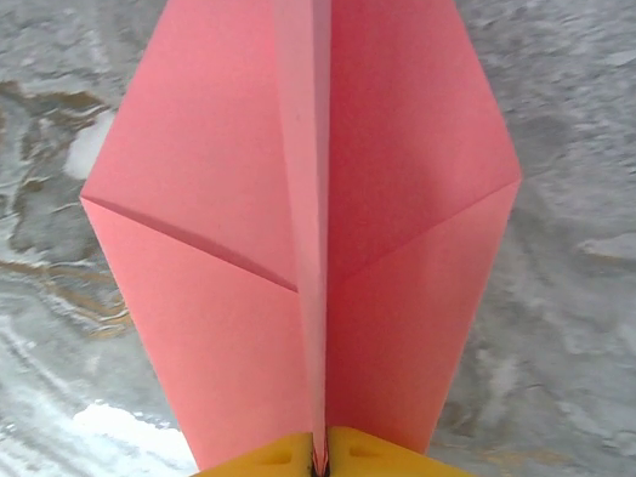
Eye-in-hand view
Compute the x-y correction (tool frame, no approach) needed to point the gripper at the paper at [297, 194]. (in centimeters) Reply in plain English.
Shift 0.4 cm to the left and 4.7 cm up.

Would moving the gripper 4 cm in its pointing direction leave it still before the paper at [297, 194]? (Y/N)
N

